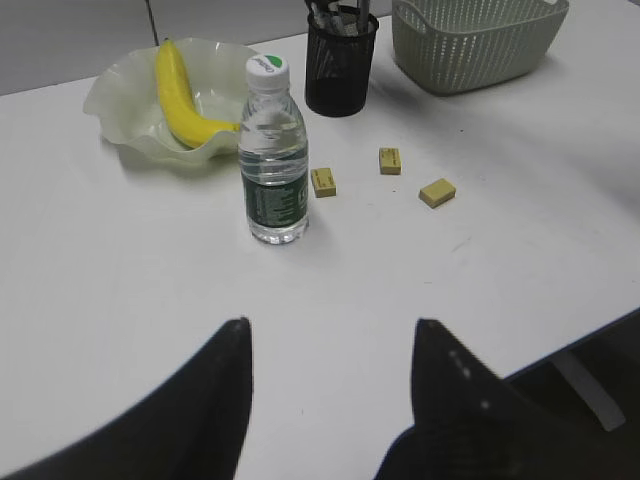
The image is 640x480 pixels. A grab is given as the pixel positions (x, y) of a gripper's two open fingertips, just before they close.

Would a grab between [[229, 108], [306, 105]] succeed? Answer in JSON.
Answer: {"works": true}

